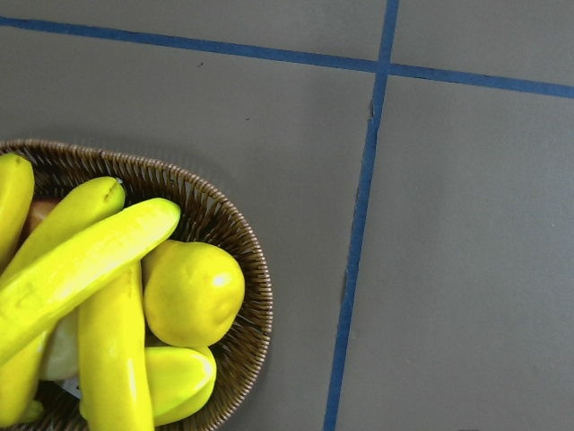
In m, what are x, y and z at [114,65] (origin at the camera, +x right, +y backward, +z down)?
(-0.157, -0.374, -0.135)

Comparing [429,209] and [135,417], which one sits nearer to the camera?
[135,417]

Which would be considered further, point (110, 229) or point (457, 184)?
point (457, 184)

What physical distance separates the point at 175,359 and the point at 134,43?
27.5 cm

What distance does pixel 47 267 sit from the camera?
0.242 metres

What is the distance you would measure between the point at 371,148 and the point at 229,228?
13.9 centimetres

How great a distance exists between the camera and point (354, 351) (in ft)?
1.156

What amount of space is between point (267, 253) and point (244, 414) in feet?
0.456

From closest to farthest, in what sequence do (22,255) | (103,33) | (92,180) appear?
(22,255), (92,180), (103,33)

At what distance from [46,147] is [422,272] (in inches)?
12.74

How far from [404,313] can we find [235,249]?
0.501ft

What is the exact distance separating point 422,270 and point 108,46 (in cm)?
34.2

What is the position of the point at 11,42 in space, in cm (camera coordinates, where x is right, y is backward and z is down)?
(-25.6, -38.1, -15.9)

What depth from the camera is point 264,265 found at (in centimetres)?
31.6

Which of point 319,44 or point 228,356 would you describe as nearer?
point 228,356

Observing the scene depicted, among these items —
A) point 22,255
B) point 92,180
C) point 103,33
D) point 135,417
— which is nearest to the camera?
point 135,417

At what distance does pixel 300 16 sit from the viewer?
36.4 cm

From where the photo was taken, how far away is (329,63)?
36.1cm

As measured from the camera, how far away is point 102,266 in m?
0.259

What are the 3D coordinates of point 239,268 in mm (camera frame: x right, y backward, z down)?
(-38, -317, 41)

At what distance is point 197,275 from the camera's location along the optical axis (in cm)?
29.0

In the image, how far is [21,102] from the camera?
1.243ft

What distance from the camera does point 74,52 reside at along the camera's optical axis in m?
0.377
